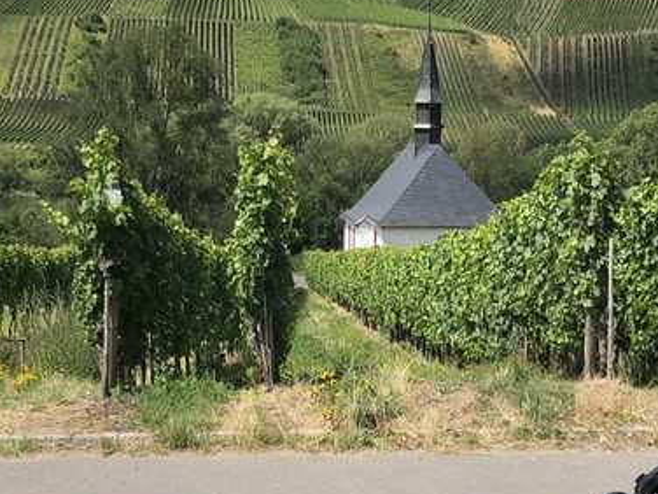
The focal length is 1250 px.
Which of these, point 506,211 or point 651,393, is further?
point 506,211

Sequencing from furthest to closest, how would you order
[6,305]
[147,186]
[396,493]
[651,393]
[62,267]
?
1. [147,186]
2. [62,267]
3. [6,305]
4. [651,393]
5. [396,493]

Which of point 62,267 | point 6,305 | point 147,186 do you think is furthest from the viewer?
point 147,186

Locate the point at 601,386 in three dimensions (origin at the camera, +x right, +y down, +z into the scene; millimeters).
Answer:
(2586, 1320, 11723)

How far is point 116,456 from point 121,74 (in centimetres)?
6011

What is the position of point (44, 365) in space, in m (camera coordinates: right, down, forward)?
(-3.86, 1.61, 17.04)

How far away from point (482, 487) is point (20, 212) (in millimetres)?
58912

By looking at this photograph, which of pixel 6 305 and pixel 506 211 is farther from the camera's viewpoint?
pixel 6 305

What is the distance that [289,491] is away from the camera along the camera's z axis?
867 cm

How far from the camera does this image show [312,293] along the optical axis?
60148 millimetres

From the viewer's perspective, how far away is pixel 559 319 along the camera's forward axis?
1438 centimetres

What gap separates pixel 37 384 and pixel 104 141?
2.70m

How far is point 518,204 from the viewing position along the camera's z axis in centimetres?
1636

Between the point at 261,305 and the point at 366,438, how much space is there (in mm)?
6299

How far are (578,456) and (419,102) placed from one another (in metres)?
71.0

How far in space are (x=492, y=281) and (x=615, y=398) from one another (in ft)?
20.2

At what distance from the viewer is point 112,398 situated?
1159 cm

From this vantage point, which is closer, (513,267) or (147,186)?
(513,267)

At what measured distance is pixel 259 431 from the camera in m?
10.1

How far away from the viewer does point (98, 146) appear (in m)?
13.5

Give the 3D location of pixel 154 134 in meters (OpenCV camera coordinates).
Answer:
(-9.15, -5.91, 66.65)

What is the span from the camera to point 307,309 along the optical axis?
48.7m

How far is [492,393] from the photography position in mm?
11125
